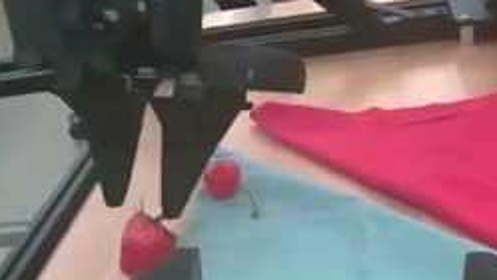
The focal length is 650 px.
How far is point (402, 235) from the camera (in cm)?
36.2
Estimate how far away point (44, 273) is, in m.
0.404
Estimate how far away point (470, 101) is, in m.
0.478
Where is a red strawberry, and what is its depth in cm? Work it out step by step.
Position in the image: (146, 239)
Endpoints: (121, 266), (160, 226)
Apparent size = √((160 − 121)² + (266 − 226)²) = 56 px
True size ≈ 3.3 cm
Distance from the camera = focal length × true size ÷ apparent size = 650 × 3.3 ÷ 56 = 38.3 cm
